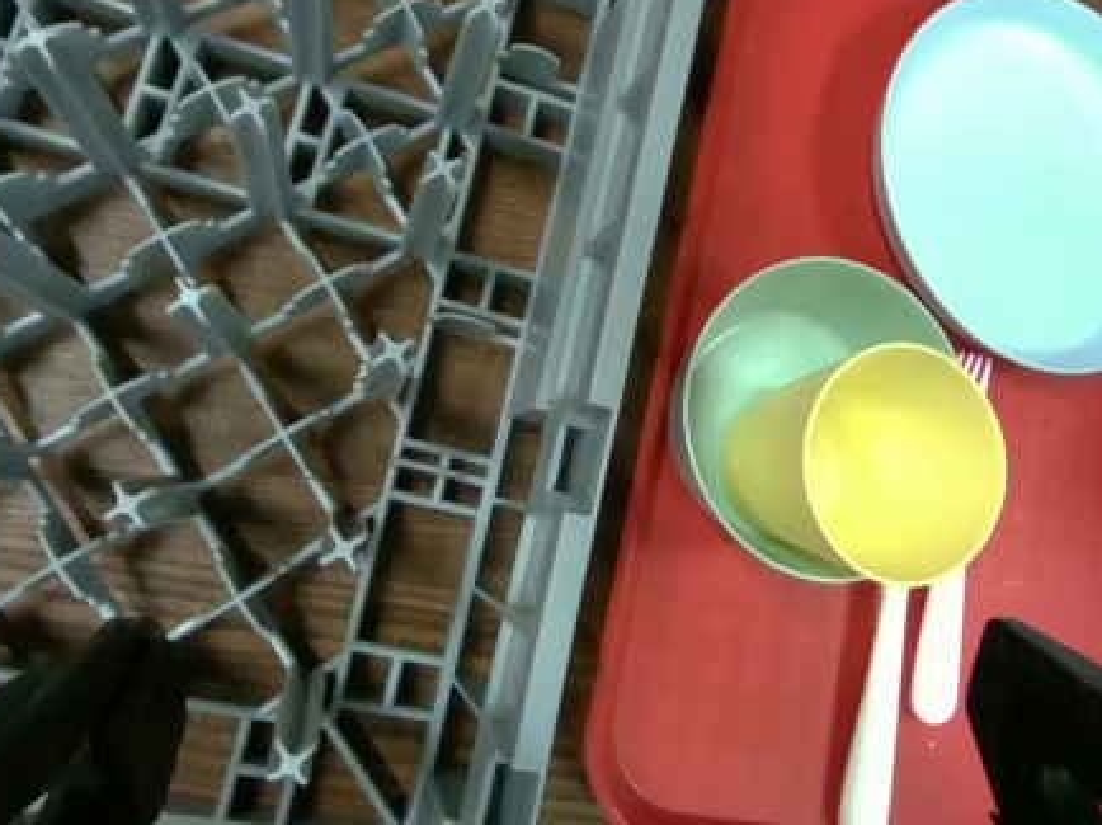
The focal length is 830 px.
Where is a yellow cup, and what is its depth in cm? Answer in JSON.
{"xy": [867, 448], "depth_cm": 32.0}
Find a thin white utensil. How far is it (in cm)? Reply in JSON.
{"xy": [935, 681], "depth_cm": 34.5}
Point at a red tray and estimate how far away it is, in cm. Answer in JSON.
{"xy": [737, 643], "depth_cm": 33.3}
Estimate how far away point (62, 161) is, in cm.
28.0
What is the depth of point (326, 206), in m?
0.301
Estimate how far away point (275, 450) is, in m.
0.288
